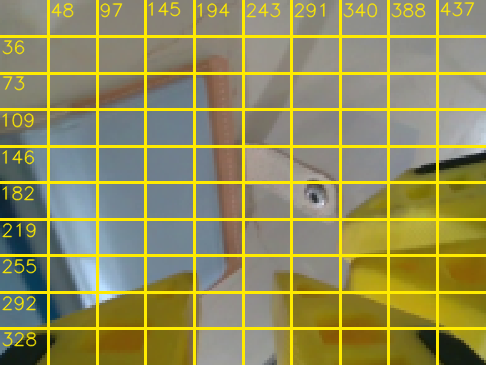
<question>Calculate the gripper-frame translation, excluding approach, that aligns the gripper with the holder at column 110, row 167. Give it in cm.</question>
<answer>left by 3.9 centimeters / up by 1.4 centimeters</answer>
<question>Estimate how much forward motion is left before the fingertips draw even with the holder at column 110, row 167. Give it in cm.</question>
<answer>approx. 3.6 centimeters</answer>
